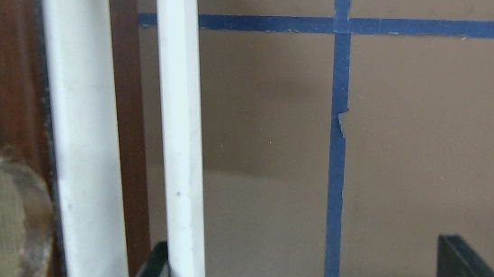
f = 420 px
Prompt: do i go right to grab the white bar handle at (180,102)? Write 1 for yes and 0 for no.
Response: 0

